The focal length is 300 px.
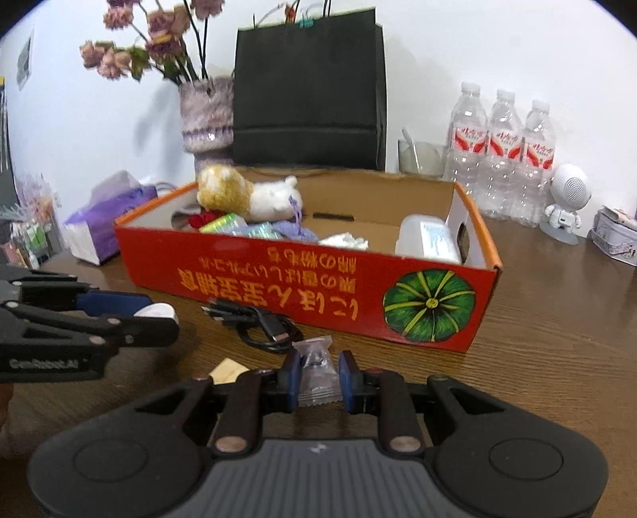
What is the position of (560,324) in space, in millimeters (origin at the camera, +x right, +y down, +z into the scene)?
(225, 35, 208)

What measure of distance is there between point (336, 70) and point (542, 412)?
0.466 metres

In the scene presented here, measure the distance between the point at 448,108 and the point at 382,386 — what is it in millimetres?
509

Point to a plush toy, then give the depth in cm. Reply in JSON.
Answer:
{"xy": [247, 195], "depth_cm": 34.5}

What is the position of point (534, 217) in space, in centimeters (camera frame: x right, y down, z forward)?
(37.5, -12.2, 40.9)

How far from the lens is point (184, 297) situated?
0.824 ft

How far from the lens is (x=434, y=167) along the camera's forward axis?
1.474 ft

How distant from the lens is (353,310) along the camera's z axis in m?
0.197

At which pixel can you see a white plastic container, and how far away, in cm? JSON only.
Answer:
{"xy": [428, 239], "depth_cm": 19.1}

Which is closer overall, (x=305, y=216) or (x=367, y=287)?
(x=367, y=287)

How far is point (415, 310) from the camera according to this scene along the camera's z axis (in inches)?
7.13

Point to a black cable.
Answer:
[259,325]

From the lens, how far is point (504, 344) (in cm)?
19.5

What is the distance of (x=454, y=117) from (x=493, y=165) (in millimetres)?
101

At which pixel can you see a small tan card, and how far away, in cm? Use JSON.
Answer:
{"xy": [225, 371], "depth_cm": 17.0}

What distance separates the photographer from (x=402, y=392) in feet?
0.267

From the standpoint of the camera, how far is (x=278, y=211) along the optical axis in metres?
0.356

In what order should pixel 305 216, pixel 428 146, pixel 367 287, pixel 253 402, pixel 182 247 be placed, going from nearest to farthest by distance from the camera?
pixel 253 402 → pixel 367 287 → pixel 182 247 → pixel 305 216 → pixel 428 146

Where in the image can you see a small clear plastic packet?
(315,373)

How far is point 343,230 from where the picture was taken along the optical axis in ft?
1.212

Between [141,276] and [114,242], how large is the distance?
0.132m

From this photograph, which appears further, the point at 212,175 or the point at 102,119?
the point at 102,119
